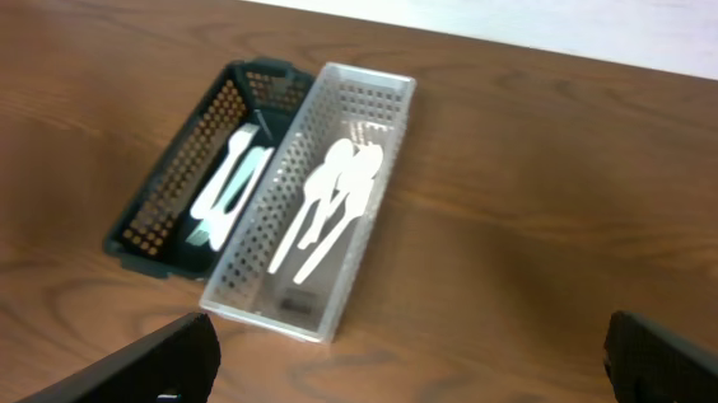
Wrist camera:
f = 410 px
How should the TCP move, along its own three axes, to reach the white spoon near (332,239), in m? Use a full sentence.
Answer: In the tool frame, the offset from the fingertips to the white spoon near (332,239) is 0.091m to the left, 0.193m down and 0.372m forward.
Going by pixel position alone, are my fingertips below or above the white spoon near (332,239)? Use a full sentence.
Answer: The fingertips appear below the white spoon near (332,239) in the picture.
